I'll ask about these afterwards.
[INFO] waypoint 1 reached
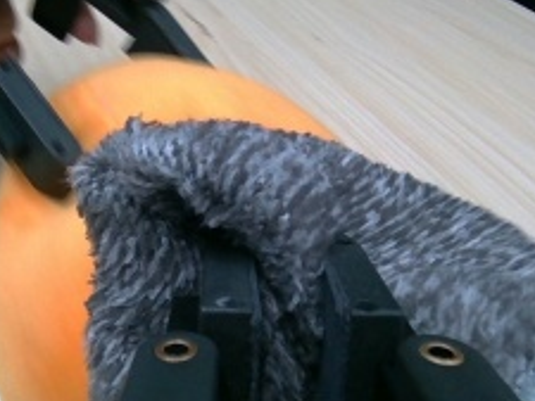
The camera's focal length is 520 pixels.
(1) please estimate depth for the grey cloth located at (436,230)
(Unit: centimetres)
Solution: 10.3
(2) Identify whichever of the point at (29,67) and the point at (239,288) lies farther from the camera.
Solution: point at (29,67)
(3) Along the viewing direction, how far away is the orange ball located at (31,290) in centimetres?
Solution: 11.4
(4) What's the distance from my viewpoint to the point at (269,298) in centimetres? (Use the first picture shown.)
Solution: 8.5
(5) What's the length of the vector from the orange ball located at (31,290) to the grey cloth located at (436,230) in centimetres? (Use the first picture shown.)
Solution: 8.9
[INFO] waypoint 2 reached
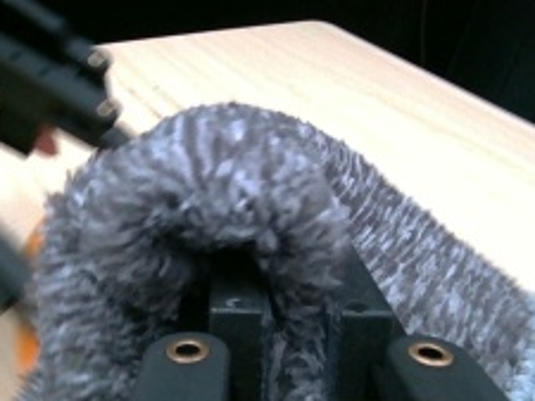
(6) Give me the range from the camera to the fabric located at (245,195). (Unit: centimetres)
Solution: 7.8
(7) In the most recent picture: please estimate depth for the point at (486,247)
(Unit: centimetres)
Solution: 36.1
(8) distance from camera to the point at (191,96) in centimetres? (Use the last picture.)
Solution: 48.7
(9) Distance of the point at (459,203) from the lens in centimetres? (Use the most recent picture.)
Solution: 40.4
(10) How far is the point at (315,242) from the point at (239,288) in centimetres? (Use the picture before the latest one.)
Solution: 1.8
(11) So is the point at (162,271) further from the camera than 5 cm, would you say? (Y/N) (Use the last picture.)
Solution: Y
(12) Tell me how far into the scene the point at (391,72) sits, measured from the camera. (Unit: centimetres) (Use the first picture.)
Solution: 38.3
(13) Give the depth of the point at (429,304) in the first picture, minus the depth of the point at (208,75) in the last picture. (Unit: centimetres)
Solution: -43.6
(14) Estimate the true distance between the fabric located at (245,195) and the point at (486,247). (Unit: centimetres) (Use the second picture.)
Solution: 32.2
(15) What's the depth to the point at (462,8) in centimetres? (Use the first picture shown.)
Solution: 50.0
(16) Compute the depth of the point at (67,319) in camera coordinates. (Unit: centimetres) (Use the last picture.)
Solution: 8.3
